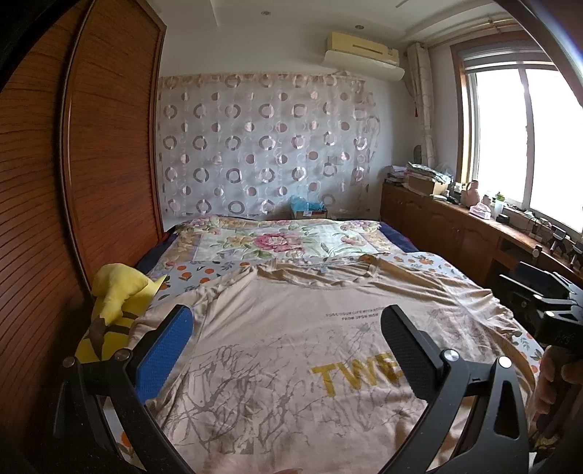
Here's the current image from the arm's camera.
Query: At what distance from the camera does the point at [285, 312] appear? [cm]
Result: Approx. 31.6 centimetres
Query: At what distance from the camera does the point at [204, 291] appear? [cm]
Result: Approx. 35.0 centimetres
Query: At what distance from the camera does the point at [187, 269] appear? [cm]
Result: Approx. 41.9 centimetres
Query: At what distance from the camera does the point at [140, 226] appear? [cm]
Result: Approx. 92.3 centimetres
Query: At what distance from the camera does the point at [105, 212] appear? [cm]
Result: Approx. 63.4 centimetres
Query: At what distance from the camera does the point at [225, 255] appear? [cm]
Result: Approx. 100.5 centimetres
